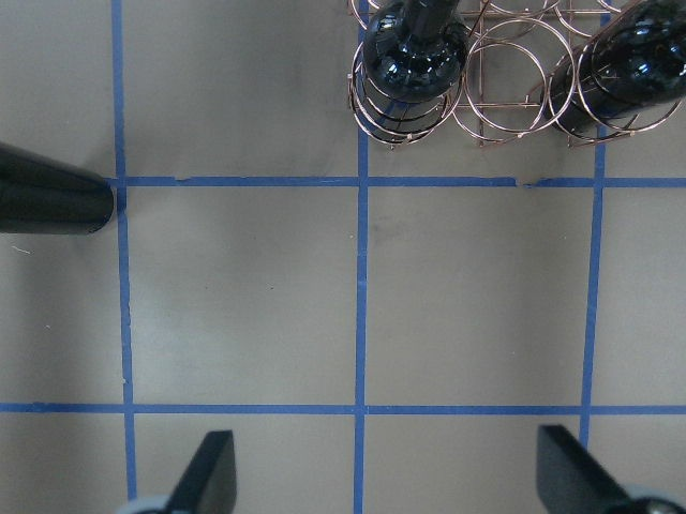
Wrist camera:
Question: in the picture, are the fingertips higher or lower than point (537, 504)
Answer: higher

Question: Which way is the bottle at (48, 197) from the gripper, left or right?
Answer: left

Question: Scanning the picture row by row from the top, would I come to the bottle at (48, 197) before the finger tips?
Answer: yes

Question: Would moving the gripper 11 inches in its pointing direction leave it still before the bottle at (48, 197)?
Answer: no

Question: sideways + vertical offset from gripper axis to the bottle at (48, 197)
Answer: 9.4 inches left, 3.1 inches up

